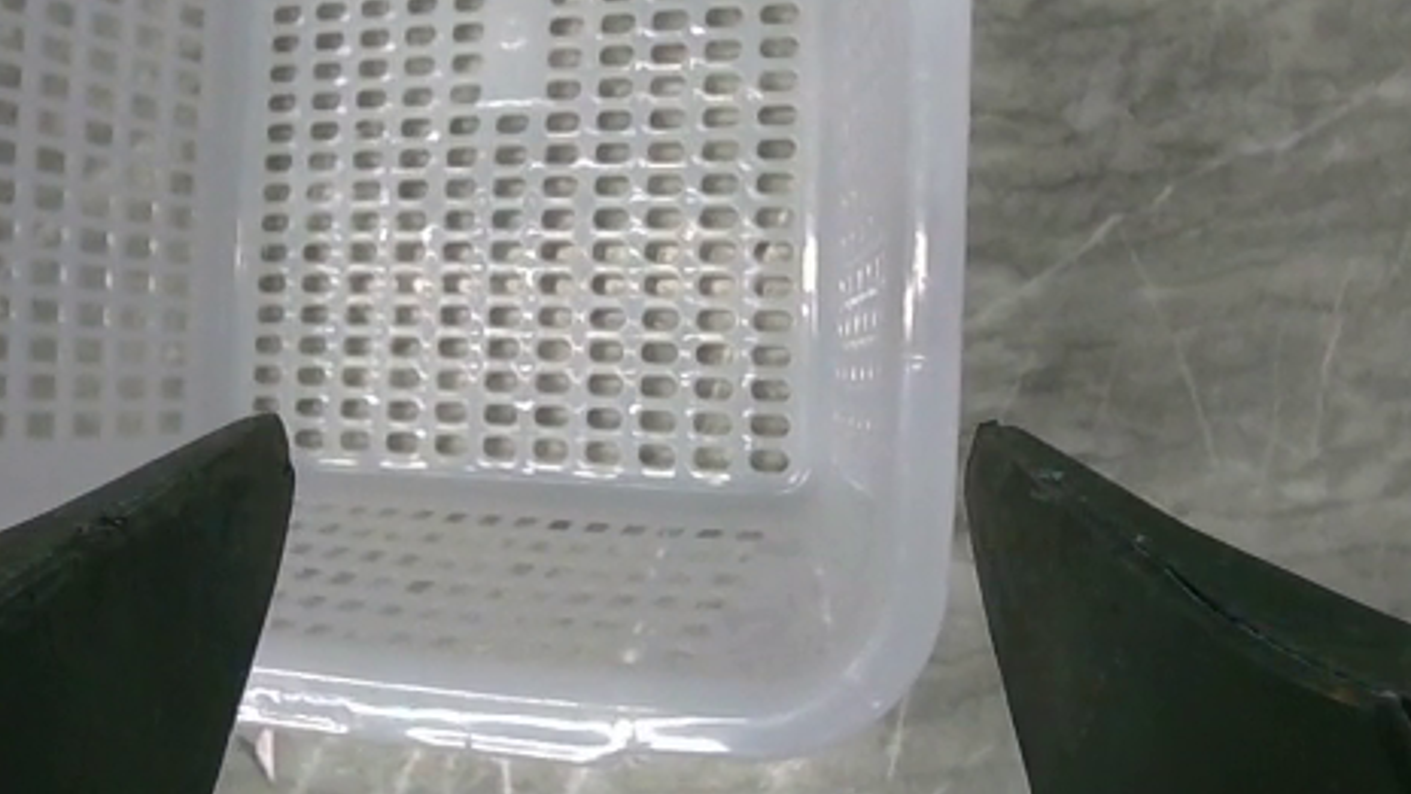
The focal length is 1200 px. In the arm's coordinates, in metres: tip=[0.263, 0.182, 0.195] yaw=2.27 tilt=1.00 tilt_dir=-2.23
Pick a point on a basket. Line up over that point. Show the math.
Basket: pixel (947, 193)
Going straight down, the gripper lands at: (859, 433)
Gap right in the image ≈ 0.034 m
Gap up in the image ≈ 0.045 m
Image right, in the arm's axes = (cos(yaw), sin(yaw)) = (cos(2.27), sin(2.27)) = (-0.644, 0.765)
Image up, in the arm's axes = (-sin(yaw), cos(yaw)) = (-0.765, -0.644)
Move = gap right × image right + gap up × image up = 0.034 × (-0.644, 0.765) + 0.045 × (-0.765, -0.644) = (-0.056, -0.003) m
Goal = tip + move = (0.263, 0.182) + (-0.056, -0.003) = (0.207, 0.179) m
Distance to move = √((-0.056)² + (-0.003)²) = 0.056 m
Lined up before the move (within 0.02 m)? 0.056 ≥ 0.02, so no
